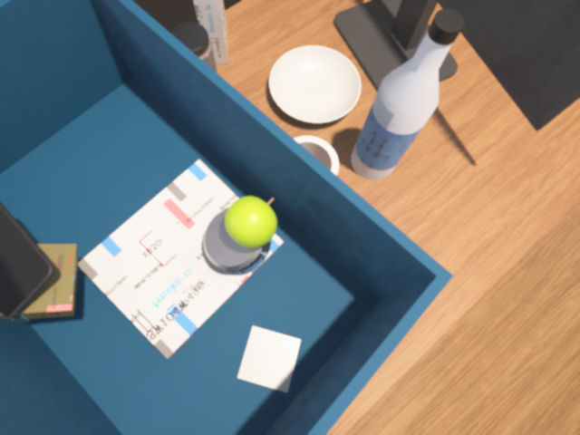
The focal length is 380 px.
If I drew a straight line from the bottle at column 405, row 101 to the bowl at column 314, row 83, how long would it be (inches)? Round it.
around 11 inches
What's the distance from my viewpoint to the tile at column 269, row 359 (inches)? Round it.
around 21 inches
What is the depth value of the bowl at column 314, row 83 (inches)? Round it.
around 28 inches
